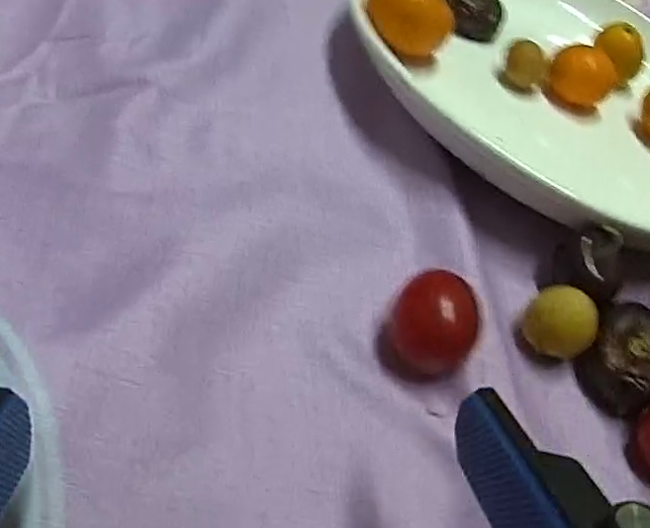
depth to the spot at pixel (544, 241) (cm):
23.5
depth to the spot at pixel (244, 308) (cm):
18.2
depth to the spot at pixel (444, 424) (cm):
17.4
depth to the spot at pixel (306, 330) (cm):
18.4
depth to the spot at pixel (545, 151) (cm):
26.7
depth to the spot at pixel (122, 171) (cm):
20.7
